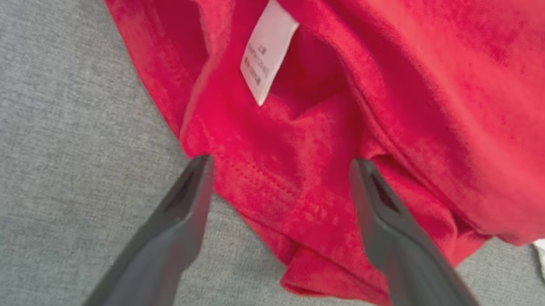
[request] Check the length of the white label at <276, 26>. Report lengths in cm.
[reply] About 2.8 cm.
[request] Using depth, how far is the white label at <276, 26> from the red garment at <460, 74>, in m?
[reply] About 0.064 m.
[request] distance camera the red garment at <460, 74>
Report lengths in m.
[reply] About 0.113 m.
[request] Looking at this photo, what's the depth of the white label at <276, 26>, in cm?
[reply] About 10.6 cm.
